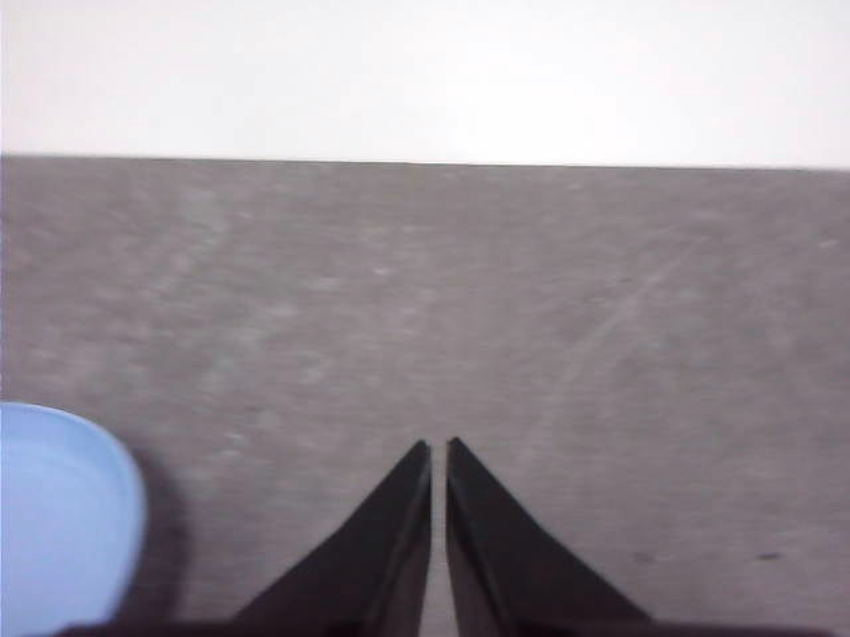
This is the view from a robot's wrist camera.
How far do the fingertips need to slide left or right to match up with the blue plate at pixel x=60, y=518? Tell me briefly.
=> My estimate is 16.4cm left.
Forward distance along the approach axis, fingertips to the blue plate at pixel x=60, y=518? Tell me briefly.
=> About 10.8cm, forward only.
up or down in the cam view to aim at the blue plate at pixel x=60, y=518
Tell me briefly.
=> The answer is down.
